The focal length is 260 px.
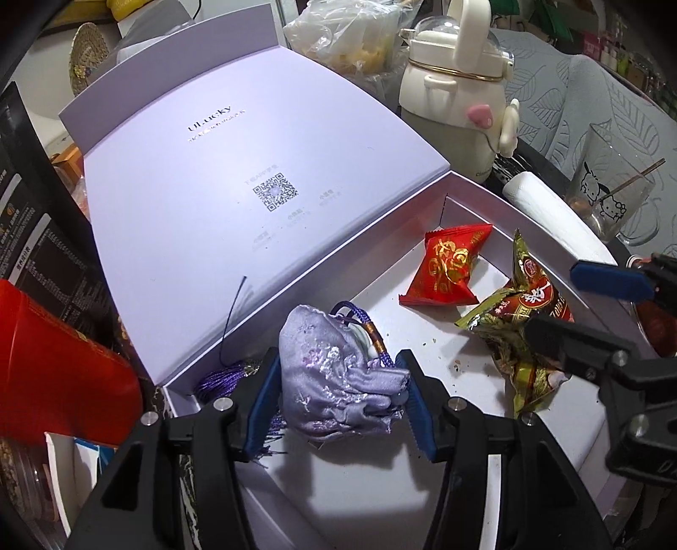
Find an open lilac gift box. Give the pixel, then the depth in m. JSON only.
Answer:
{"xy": [372, 499], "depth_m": 0.108}

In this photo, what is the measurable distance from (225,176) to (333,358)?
0.380 ft

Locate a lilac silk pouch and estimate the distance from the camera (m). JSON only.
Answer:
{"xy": [334, 381], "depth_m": 0.083}

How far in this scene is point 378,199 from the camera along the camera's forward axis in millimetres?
137

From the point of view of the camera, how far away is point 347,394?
0.271ft

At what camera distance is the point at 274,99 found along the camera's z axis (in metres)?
0.15

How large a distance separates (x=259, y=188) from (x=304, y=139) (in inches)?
1.76

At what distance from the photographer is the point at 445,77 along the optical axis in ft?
0.42

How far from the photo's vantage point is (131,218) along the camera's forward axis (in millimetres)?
117

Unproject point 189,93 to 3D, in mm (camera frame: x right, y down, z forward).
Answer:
(-123, -160, 144)

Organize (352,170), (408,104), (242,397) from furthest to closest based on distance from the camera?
(408,104) > (352,170) > (242,397)

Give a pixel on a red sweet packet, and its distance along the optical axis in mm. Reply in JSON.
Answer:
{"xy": [449, 267], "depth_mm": 140}

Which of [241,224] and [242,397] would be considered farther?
[241,224]

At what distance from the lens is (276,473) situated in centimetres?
12.1

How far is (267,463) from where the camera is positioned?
12.4cm

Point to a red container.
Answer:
[55,364]

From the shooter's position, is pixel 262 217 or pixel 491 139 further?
pixel 491 139

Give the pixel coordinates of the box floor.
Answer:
(416,345)

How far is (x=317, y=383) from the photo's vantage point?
0.08 m

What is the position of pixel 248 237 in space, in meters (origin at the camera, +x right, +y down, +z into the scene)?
(-0.045, -0.025, 0.123)

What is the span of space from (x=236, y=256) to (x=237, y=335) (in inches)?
1.52

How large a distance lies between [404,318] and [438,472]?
0.327 feet
